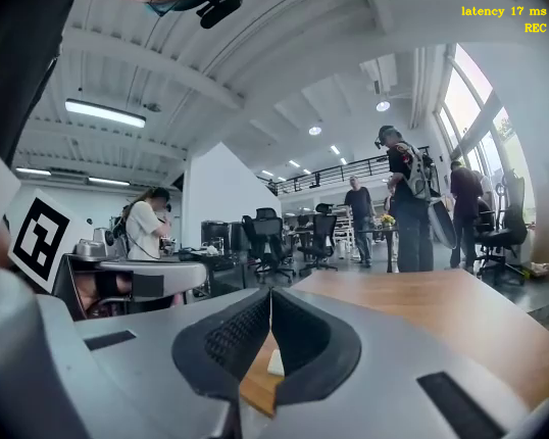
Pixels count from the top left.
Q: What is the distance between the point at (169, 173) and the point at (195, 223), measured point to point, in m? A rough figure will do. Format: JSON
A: {"result_m": 2.1}
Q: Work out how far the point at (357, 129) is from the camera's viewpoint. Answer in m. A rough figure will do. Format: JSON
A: {"result_m": 5.3}
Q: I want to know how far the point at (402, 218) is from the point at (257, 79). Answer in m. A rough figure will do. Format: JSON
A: {"result_m": 2.2}
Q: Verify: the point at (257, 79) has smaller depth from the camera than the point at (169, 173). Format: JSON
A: {"result": true}
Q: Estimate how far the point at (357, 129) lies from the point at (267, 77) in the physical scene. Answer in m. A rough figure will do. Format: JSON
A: {"result_m": 5.6}
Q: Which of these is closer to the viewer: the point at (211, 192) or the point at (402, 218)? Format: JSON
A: {"result": "point at (402, 218)"}
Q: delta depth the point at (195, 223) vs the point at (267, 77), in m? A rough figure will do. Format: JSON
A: {"result_m": 1.3}
